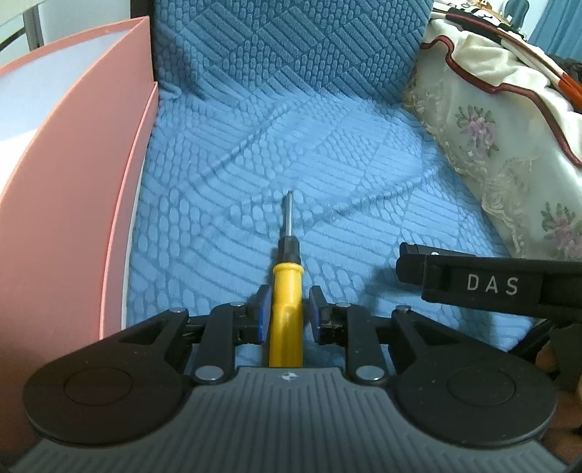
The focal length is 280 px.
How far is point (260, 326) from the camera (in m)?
0.102
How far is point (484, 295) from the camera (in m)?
0.090
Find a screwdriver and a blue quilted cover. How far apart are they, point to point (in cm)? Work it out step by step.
Screwdriver: at (286, 349), depth ~ 12.8 cm
Blue quilted cover: at (279, 96), depth ~ 32.1 cm
Offset across the image ~ 22.9 cm
Depth offset = 32.1 - 12.8 = 19.3 cm
Distance = sqrt(offset across the image**2 + depth offset**2) = sqrt(22.9**2 + 19.3**2) = 29.9 cm
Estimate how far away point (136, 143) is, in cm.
19.5
